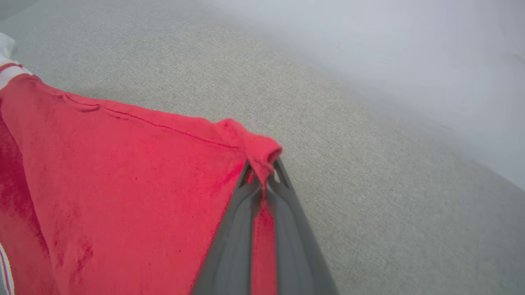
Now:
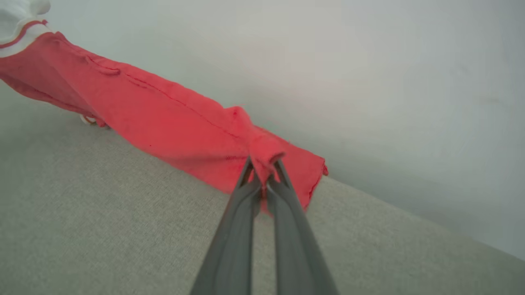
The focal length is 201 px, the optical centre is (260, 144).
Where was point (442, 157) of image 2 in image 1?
[471, 96]
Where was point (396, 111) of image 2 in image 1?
[448, 48]
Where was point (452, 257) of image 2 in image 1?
[460, 150]
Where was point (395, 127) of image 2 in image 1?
[442, 63]
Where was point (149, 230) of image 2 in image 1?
[260, 94]
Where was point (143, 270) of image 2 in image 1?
[260, 114]
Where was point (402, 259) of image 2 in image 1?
[427, 141]
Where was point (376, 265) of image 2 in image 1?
[409, 140]
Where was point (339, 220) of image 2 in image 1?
[388, 113]
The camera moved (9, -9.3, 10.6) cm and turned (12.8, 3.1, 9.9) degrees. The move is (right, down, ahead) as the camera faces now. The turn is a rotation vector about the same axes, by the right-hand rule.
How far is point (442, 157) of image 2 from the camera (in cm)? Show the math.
In image 1: (471, 96)
Lens distortion: too large to triangulate
Estimated depth ≈ 29.2 cm
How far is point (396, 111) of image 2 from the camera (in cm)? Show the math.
In image 1: (448, 48)
Lens distortion: too large to triangulate
Estimated depth ≈ 28.2 cm
